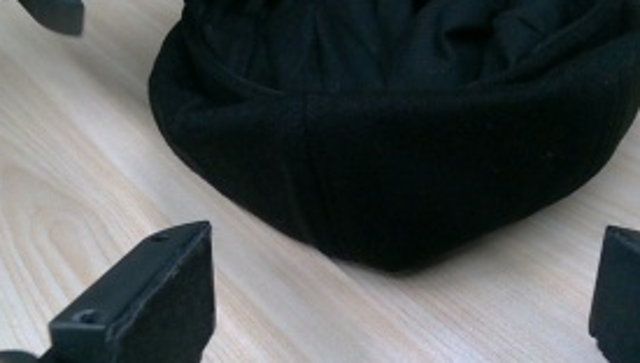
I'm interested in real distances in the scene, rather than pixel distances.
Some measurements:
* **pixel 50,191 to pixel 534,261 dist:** 8 inches
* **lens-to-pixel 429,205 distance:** 6 inches
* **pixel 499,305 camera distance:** 6 inches
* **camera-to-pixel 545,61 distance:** 6 inches
